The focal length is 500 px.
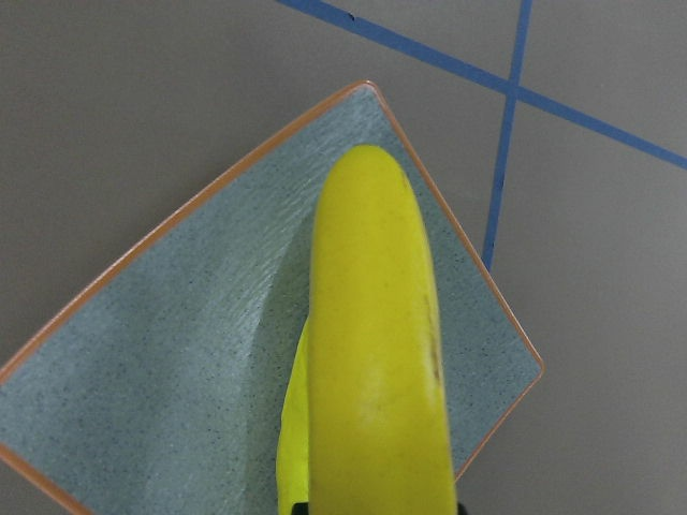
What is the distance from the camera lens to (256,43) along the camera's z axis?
0.267 meters

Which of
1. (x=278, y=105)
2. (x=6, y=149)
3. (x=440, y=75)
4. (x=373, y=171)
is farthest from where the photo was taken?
(x=440, y=75)

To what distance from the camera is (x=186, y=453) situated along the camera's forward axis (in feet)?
0.728

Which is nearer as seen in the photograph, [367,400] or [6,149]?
[367,400]

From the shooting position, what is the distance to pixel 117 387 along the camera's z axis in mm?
202

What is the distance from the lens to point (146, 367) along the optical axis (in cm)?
20.8

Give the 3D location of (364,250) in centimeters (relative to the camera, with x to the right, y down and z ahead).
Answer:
(0.7, -0.3, 15.9)

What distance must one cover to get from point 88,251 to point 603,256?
1.295 feet

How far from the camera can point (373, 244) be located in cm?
16.1

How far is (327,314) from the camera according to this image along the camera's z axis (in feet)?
0.501

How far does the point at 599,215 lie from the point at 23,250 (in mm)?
412

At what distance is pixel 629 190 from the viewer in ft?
1.433

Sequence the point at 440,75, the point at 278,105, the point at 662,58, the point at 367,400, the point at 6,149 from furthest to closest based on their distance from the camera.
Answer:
the point at 662,58, the point at 440,75, the point at 278,105, the point at 6,149, the point at 367,400

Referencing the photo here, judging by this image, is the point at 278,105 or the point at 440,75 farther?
the point at 440,75

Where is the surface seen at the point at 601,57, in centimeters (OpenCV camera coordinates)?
(20.9, -16.4, 40.2)

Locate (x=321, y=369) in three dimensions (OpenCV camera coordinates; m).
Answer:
(-0.006, 0.032, 0.145)

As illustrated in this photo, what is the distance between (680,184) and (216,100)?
0.443 m

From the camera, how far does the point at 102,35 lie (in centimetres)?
23.2

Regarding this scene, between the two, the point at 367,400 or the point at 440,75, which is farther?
the point at 440,75

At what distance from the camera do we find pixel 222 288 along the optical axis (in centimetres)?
22.3

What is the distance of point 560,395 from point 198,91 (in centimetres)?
36.4

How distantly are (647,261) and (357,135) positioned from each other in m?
0.362

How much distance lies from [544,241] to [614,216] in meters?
0.089
